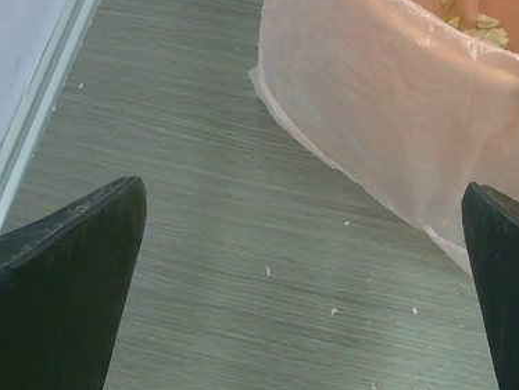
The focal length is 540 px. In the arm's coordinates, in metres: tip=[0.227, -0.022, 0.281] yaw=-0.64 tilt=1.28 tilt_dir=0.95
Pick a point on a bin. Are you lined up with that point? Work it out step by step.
Bin: pixel (518, 3)
Going straight down, the gripper lands at: (323, 296)
Offset right in the picture ≈ 0.144 m
Offset up in the picture ≈ 0.195 m
Picture right, in the arm's axes = (cos(yaw), sin(yaw)) = (cos(-0.64), sin(-0.64)) = (0.802, -0.597)
Picture up, in the arm's axes = (-sin(yaw), cos(yaw)) = (0.597, 0.802)
Move = offset right * picture right + offset up * picture up = 0.144 * (0.802, -0.597) + 0.195 * (0.597, 0.802) = (0.232, 0.070) m
New position = tip + move = (0.227, -0.022) + (0.232, 0.070) = (0.459, 0.048) m
Length of the move = sqrt(0.232^2 + 0.070^2) = 0.242 m
Lined up (within 0.02 m)? 0.242 >= 0.02, so no
